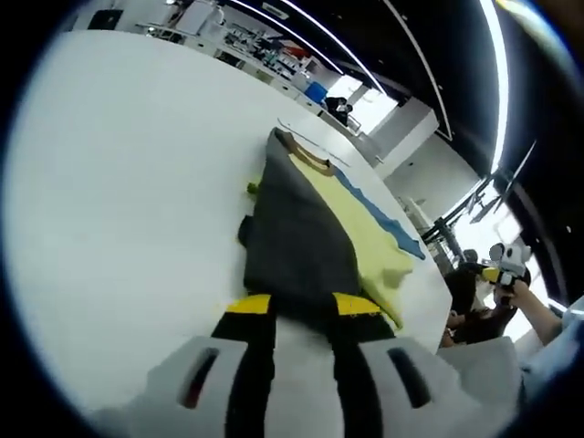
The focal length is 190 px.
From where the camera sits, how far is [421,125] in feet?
11.441

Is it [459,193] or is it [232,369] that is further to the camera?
[459,193]

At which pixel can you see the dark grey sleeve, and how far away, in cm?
(301, 246), 14.7 cm

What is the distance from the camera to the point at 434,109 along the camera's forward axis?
3.280 meters

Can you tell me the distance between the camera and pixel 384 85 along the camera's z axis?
4.382 meters

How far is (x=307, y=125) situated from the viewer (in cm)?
63.2

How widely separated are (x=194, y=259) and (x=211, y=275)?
0.57 inches

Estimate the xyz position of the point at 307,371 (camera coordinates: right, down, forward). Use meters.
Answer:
(0.005, 0.107, 0.099)

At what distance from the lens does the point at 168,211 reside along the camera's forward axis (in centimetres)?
11.2

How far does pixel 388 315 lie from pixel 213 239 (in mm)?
193

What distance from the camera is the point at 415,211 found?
205.3 cm

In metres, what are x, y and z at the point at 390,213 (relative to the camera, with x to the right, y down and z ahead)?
(0.295, -0.005, 0.591)

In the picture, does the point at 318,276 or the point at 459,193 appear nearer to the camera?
the point at 318,276

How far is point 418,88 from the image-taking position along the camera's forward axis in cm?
313.1

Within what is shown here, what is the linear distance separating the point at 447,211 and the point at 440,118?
232.9 centimetres

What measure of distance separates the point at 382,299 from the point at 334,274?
0.081 meters

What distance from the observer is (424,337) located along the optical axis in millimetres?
225

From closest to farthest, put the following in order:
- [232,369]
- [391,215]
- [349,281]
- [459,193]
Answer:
[232,369]
[349,281]
[391,215]
[459,193]
